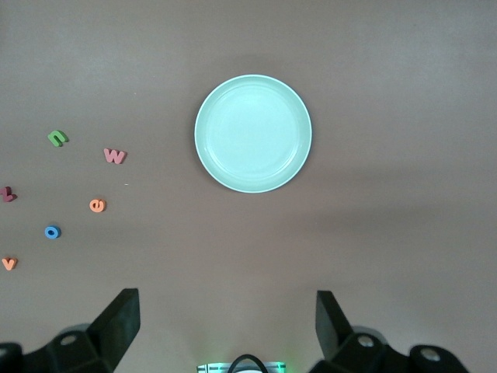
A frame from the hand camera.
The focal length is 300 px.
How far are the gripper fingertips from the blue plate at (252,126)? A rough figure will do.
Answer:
The fingertips are 0.40 m from the blue plate at (252,126).
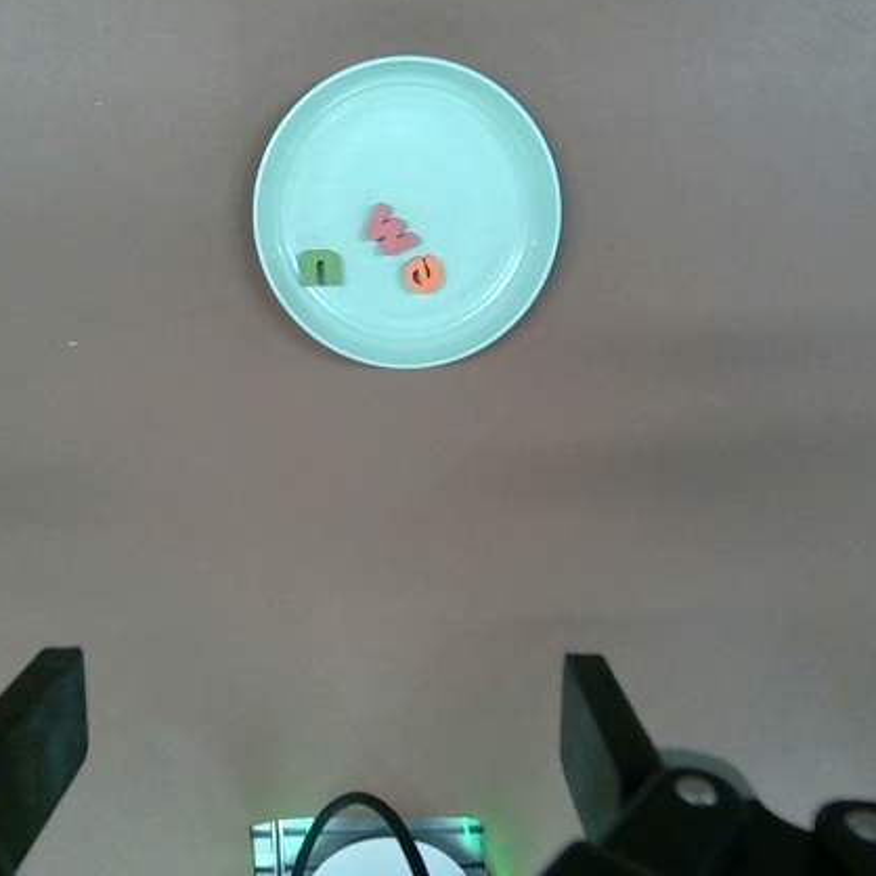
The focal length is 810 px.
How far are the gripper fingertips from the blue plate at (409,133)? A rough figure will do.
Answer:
The fingertips are 0.42 m from the blue plate at (409,133).
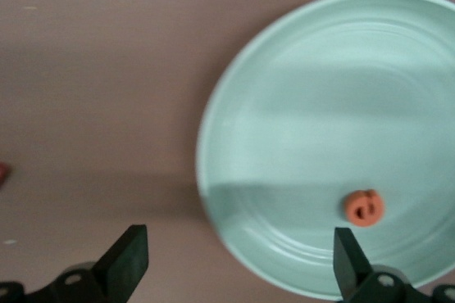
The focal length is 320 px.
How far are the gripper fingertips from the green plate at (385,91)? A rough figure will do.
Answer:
The fingertips are 0.12 m from the green plate at (385,91).
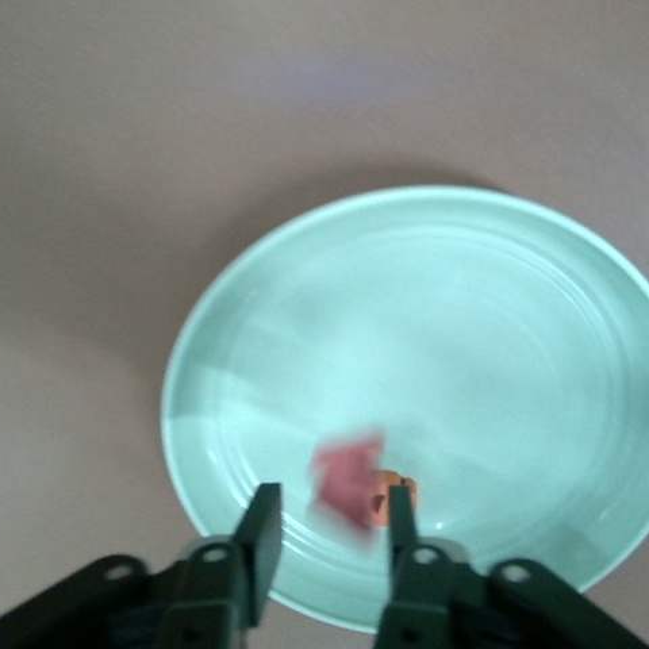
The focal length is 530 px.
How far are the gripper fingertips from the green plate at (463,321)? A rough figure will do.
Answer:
The fingertips are 0.09 m from the green plate at (463,321).
